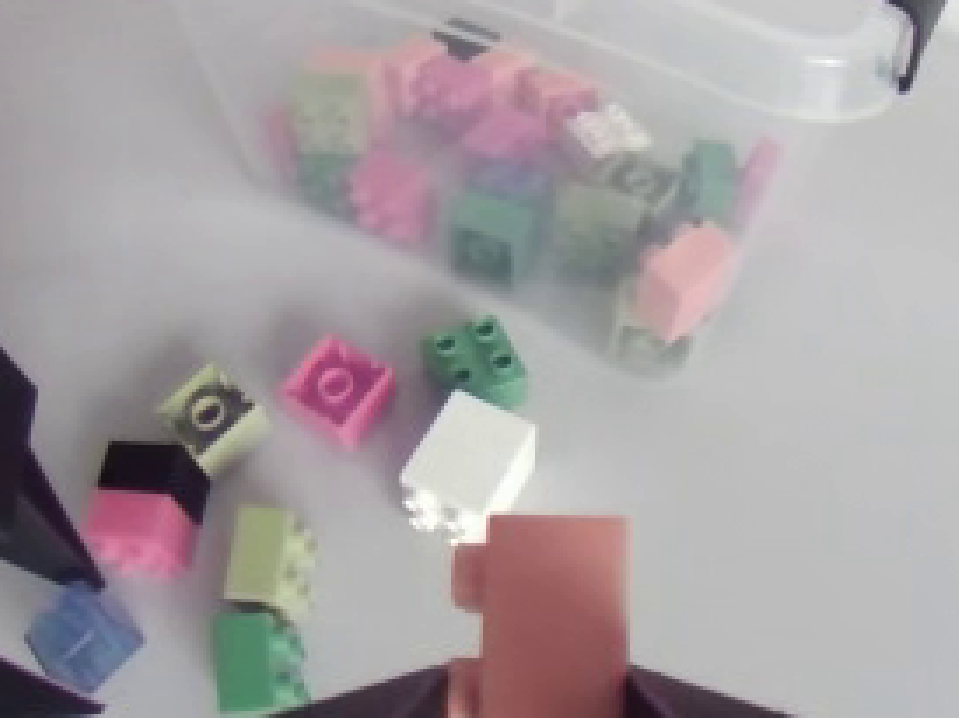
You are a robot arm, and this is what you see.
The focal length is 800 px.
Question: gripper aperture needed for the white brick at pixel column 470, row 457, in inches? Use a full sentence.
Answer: Edge to edge, the white brick at pixel column 470, row 457 spans 1.5 in.

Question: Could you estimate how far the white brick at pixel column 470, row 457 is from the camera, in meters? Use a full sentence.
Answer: Seen from the camera, the white brick at pixel column 470, row 457 lies at a depth of 0.263 m.

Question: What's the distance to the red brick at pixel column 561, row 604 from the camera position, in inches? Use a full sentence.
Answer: In this image, the depth of the red brick at pixel column 561, row 604 is roughly 4.1 in.

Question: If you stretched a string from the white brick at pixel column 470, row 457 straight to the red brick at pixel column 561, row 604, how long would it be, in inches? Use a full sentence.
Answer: In the real scene, the white brick at pixel column 470, row 457 and the red brick at pixel column 561, row 604 are separated by 6.4 in, point to point.

